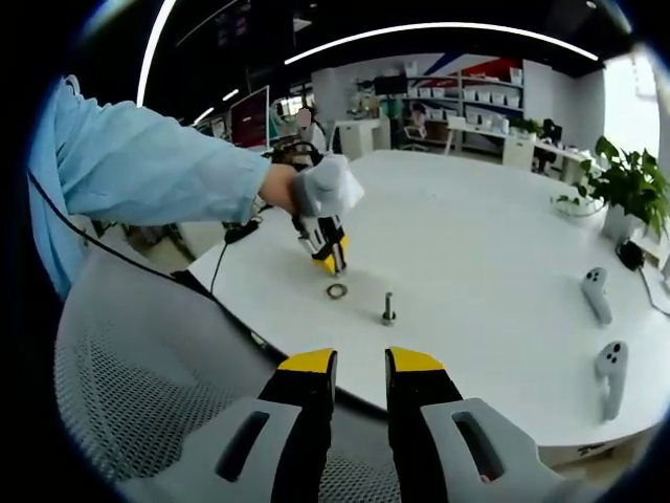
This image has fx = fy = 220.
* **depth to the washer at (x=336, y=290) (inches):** 14.9
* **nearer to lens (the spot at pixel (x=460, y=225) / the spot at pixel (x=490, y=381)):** spot at pixel (x=490, y=381)
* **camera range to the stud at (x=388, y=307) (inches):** 11.5
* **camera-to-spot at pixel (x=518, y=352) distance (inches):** 8.8
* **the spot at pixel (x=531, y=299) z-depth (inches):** 11.3
